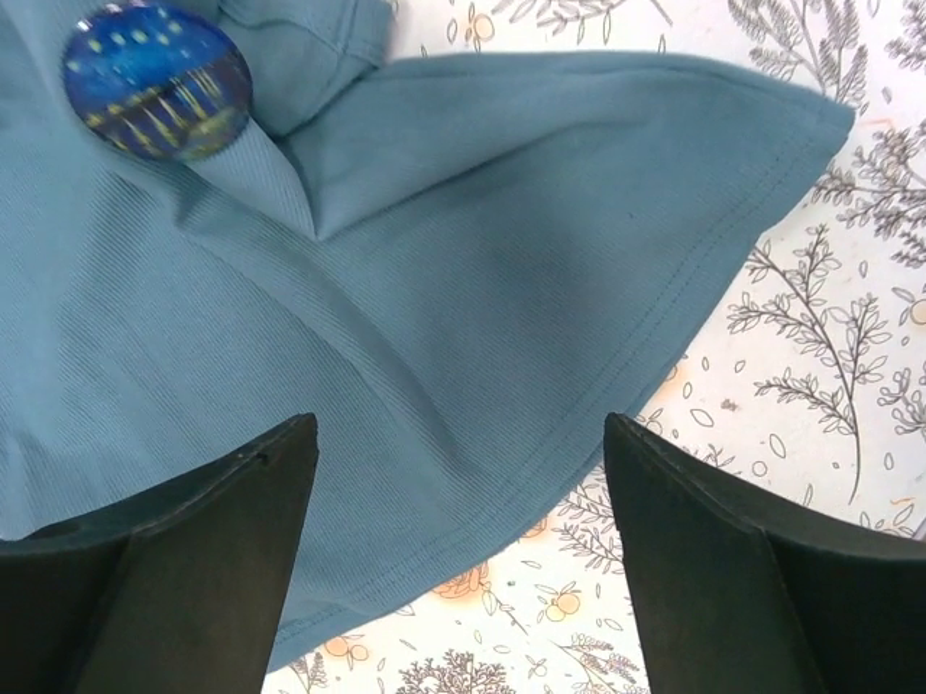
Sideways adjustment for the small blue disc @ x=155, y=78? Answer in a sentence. With respect to the gripper tips, the lateral displacement of the small blue disc @ x=155, y=78 is 7.6 centimeters to the left.
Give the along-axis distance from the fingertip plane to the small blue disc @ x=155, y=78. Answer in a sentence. Along the gripper's pointing direction, the small blue disc @ x=155, y=78 lies ahead of the fingertips by 6.1 centimeters.
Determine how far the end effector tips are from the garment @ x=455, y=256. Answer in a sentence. The gap between the jaw tips and the garment @ x=455, y=256 is about 8.4 centimeters.
